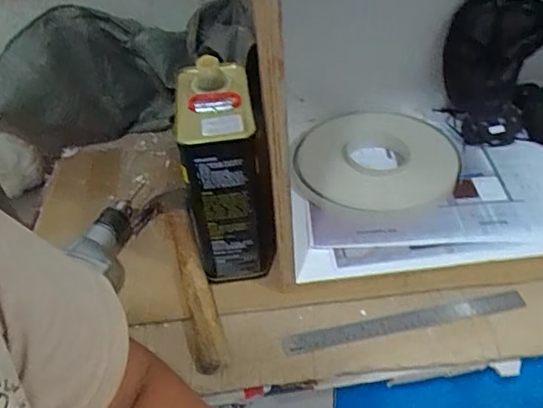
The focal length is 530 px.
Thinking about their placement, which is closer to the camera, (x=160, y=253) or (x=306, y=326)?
(x=306, y=326)

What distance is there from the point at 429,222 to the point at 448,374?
21.5 cm

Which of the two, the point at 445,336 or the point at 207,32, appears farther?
the point at 207,32

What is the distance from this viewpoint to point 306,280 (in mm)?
717

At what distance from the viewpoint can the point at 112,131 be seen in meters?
1.01

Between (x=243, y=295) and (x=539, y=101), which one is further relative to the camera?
(x=539, y=101)

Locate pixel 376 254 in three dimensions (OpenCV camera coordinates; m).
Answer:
(0.150, 0.072, 0.742)

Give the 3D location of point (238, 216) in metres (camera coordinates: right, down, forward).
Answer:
(-0.040, 0.016, 0.665)

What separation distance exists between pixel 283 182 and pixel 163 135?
18.30 inches

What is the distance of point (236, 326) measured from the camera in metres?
0.70

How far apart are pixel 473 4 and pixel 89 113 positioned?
68.7cm

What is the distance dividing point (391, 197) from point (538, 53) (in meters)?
0.46

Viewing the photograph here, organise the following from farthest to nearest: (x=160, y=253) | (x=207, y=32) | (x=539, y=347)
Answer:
1. (x=207, y=32)
2. (x=160, y=253)
3. (x=539, y=347)

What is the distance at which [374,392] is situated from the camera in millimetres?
729

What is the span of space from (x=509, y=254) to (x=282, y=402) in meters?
0.38

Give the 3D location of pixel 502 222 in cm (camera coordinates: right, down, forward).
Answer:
(34.8, 2.8, 76.5)

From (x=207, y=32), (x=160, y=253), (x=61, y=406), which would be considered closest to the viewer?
(x=61, y=406)

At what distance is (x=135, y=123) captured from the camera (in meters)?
1.02

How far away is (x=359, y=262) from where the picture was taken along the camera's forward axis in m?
0.73

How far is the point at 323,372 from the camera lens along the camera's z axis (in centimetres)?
65.0

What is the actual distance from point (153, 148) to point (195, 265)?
0.34 metres

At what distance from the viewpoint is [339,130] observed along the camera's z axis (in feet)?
3.13

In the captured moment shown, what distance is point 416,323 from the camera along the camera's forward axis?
689 mm
